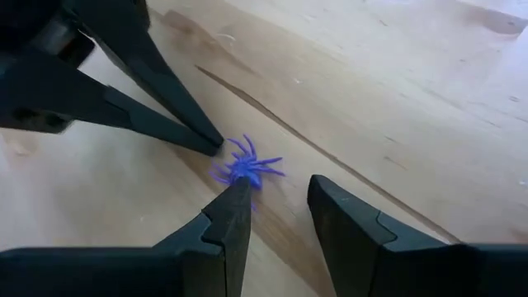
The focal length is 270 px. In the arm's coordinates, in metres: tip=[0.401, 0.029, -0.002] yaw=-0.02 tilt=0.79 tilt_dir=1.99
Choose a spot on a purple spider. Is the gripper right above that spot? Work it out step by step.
Purple spider: at (246, 166)
Going straight down, the gripper lands at: (293, 195)
Offset right in the picture ≈ -0.022 m
Offset up in the picture ≈ 0.015 m
Picture right, in the arm's axes = (cos(yaw), sin(yaw)) = (cos(-0.02), sin(-0.02)) = (1.000, -0.020)
Picture up, in the arm's axes = (-sin(yaw), cos(yaw)) = (0.020, 1.000)
Move = offset right × picture right + offset up × picture up = -0.022 × (1.000, -0.020) + 0.015 × (0.020, 1.000) = (-0.022, 0.015) m
New position = tip + move = (0.401, 0.029) + (-0.022, 0.015) = (0.379, 0.044) m
Distance to move = √((-0.022)² + 0.015²) = 0.027 m
Lined up (within 0.02 m)? 0.027 ≥ 0.02, so no
